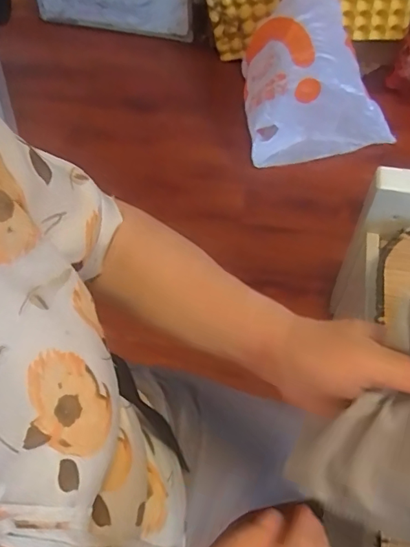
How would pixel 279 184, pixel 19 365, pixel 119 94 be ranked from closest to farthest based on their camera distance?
pixel 19 365 < pixel 279 184 < pixel 119 94

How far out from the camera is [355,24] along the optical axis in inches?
59.69

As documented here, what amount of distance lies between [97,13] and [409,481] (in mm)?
1846

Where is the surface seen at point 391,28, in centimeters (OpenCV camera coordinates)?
(59.3, -77.8, 150.8)

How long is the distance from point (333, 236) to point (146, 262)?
37.80 inches

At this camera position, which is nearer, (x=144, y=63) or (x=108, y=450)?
(x=108, y=450)

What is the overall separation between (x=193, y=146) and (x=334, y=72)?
1.514ft

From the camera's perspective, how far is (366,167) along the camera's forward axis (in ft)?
4.736

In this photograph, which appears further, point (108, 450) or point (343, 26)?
point (343, 26)

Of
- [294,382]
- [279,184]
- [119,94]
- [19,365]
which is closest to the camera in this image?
[19,365]

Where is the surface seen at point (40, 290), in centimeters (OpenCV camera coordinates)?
(-10.3, 1.1, 31.1)

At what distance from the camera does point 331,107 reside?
1405 mm

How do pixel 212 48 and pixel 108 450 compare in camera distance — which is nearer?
pixel 108 450

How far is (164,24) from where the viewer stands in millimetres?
1656

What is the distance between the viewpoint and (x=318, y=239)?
1302mm

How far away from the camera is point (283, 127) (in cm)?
141.6

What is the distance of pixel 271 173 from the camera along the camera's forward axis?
144.0 centimetres

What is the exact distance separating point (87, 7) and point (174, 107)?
1.937ft

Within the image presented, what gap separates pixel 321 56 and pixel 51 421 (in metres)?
1.341

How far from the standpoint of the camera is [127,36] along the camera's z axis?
1677mm

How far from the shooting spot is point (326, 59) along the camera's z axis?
53.71 inches

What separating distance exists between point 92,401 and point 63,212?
0.438ft

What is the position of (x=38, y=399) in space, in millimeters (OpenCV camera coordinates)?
(-96, 72, 286)
